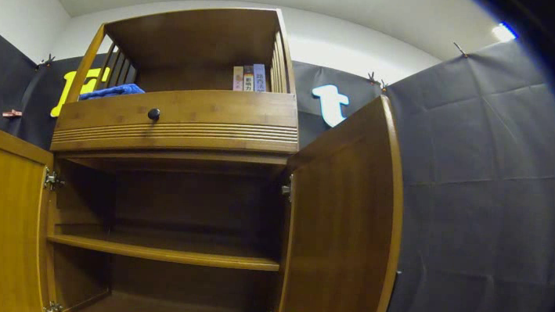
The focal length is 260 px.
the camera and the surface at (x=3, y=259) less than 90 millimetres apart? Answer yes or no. No.
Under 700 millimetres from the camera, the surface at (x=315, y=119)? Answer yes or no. No.
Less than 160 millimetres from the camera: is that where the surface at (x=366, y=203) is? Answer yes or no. No.
